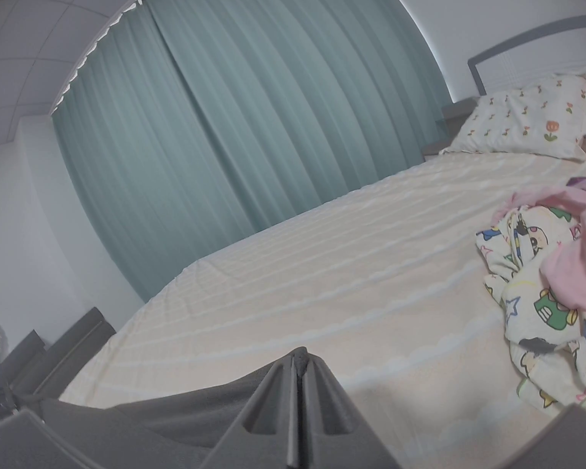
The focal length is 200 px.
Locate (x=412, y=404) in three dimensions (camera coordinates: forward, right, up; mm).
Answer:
(106, 95, -130)

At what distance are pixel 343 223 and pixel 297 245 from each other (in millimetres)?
150

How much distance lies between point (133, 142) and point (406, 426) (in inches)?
75.26

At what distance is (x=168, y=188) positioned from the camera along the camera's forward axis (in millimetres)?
1354

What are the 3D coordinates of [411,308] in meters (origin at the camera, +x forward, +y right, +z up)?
(0.195, 0.136, -0.082)

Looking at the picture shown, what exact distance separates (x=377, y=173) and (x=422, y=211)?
2.974ft

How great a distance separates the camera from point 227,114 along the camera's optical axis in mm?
1138

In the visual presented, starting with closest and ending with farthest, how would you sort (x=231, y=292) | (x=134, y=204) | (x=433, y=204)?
(x=433, y=204)
(x=231, y=292)
(x=134, y=204)

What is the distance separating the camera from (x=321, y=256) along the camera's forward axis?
432mm

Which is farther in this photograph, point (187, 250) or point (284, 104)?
point (187, 250)

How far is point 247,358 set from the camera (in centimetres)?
23.8

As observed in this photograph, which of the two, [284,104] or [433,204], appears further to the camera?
[284,104]

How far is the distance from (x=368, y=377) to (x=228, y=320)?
289 millimetres

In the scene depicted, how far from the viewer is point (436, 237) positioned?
0.287 metres

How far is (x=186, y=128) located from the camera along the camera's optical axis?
1.179 m

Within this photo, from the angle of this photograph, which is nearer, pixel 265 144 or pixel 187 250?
pixel 265 144

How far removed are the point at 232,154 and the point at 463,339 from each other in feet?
4.500

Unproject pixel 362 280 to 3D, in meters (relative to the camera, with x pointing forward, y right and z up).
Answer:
(0.287, 0.107, -0.070)

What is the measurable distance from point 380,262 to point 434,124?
1.367 m

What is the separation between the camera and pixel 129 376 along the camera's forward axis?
11.50 inches

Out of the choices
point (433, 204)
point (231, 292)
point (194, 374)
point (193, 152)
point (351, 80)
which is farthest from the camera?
point (193, 152)

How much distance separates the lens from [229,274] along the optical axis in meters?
0.625

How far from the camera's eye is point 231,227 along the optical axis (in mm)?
1383
